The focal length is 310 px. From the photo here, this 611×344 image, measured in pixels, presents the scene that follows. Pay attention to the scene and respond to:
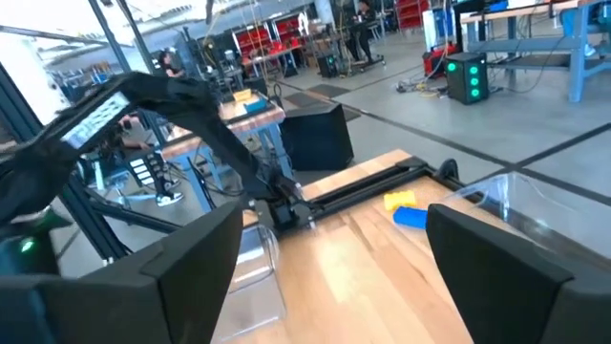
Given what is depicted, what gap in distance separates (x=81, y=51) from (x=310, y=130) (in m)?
3.446

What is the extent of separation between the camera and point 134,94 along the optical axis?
1.350 feet

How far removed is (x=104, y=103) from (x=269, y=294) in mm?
353

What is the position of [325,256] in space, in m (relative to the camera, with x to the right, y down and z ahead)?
(0.041, 0.173, 0.611)

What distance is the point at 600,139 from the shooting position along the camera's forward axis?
2.118 metres

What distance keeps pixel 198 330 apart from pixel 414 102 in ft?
13.992

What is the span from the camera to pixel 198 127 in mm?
536

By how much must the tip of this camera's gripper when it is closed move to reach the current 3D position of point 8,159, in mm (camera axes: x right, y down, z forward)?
(-296, -28, 184)

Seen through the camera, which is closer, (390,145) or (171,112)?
(171,112)

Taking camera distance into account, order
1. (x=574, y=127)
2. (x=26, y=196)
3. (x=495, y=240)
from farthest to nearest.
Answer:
(x=574, y=127) → (x=26, y=196) → (x=495, y=240)

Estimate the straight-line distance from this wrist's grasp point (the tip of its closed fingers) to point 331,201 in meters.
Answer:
0.662

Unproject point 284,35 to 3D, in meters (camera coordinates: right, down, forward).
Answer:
(-0.352, -2.313, 5.330)

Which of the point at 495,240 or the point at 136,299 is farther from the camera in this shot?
the point at 495,240

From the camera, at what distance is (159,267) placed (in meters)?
0.063

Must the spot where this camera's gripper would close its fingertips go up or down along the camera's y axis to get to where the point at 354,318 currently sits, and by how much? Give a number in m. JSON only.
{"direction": "down", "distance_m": 0.208}

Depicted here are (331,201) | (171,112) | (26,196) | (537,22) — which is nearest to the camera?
(26,196)

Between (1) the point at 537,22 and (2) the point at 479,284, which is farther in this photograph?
(1) the point at 537,22

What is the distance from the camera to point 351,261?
1.889 ft

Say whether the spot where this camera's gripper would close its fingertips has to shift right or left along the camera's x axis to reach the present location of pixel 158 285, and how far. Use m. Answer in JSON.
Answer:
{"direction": "left", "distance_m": 0.039}

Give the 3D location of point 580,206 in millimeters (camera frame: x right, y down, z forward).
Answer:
(1494, 204, 1641)

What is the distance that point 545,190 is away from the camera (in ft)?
5.968

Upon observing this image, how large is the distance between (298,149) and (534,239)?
2.457m

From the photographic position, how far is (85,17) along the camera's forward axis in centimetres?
392.0

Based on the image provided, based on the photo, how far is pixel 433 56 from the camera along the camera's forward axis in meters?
4.487

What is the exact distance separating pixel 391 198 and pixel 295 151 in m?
2.252

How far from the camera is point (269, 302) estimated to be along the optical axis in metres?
0.490

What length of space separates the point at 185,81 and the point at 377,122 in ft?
11.195
